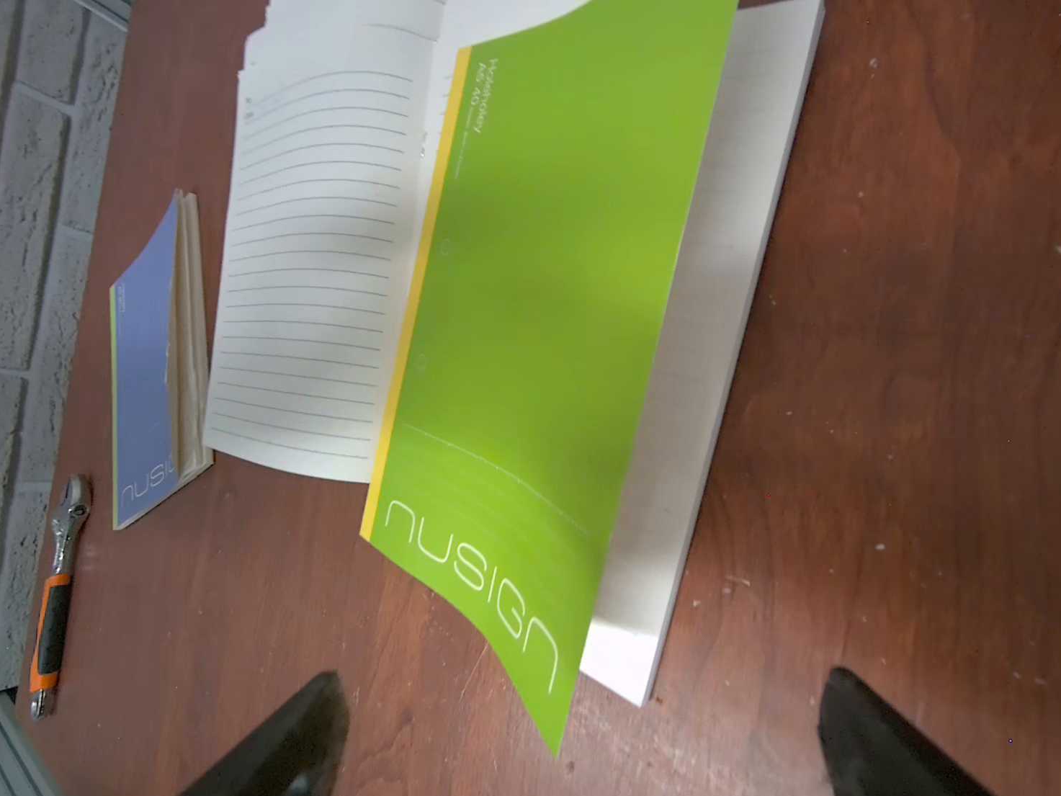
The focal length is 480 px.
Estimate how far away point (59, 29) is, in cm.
51.1
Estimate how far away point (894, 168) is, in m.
0.137
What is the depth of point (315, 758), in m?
0.084
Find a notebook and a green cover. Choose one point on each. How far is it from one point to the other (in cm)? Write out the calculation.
Notebook: pixel (155, 295), depth: about 38.5 cm
Green cover: pixel (588, 97), depth: about 16.5 cm
Offset in the image plane: about 34.5 cm
Depth offset = 38.5 - 16.5 = 22.0 cm
Total distance = sqrt(offset in the image plane^2 + depth offset^2) = sqrt(34.5^2 + 22.0^2) = 40.9 cm
